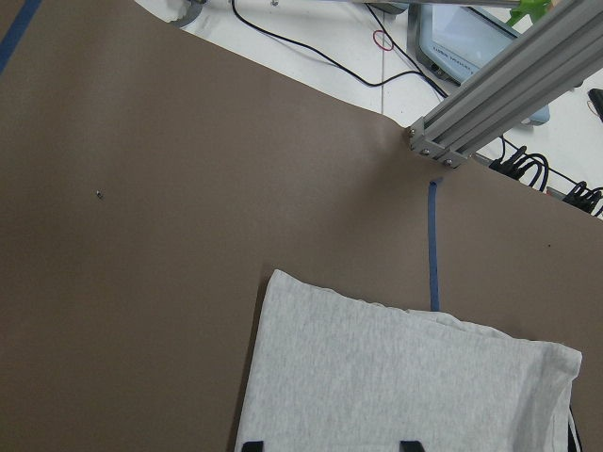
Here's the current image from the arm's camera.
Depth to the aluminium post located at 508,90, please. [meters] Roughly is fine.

I'd estimate 0.39 m.

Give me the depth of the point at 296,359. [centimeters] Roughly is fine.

33 cm, roughly.

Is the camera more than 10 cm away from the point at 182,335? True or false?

true

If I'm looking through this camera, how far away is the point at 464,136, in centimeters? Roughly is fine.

Its depth is about 45 cm.

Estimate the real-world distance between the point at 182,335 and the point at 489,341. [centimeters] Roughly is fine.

About 30 cm, straight-line.

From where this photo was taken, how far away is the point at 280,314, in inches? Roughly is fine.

Approximately 13 in.

